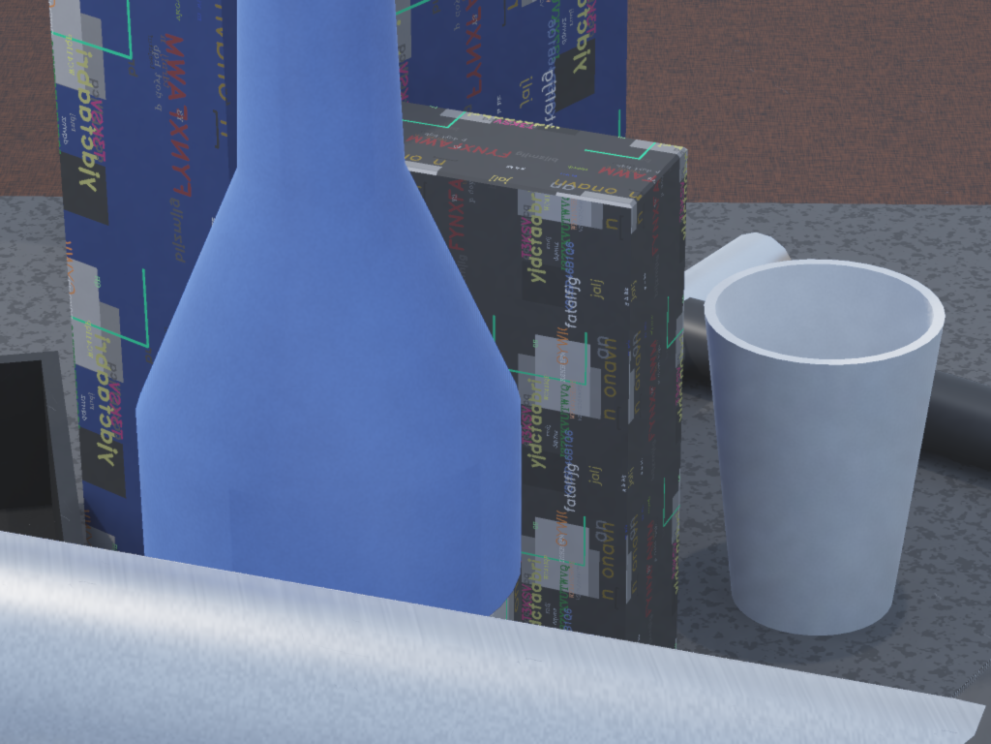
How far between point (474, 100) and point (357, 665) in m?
0.373

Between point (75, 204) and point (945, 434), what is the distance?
0.291 m

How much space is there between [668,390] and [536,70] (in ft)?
0.391

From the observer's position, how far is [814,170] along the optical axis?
3.182 m

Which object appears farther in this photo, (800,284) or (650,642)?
(800,284)

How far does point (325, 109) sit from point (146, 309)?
0.258m

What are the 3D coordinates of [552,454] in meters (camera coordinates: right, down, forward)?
(0.014, 0.020, 0.836)

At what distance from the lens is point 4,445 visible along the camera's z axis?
0.996 meters

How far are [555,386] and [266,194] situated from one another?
0.205 m

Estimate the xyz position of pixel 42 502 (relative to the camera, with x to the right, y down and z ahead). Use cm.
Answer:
(-13.5, 3.9, 100.6)

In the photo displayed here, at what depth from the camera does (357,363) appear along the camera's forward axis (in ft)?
2.080

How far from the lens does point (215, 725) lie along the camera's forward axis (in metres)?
0.541

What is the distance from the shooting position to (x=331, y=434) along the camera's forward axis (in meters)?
0.634

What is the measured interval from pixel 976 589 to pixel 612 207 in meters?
0.224

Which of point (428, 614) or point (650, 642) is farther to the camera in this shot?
point (650, 642)

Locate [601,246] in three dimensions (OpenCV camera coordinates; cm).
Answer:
(2.5, -3.0, 80.5)

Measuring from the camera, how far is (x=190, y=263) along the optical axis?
855 millimetres

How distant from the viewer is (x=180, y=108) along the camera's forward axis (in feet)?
2.743

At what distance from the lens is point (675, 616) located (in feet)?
2.910

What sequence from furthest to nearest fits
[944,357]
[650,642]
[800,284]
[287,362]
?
[944,357]
[800,284]
[650,642]
[287,362]

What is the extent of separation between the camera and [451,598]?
65.5 centimetres

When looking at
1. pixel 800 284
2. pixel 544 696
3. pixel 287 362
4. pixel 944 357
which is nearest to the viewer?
pixel 544 696

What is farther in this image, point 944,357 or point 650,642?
point 944,357
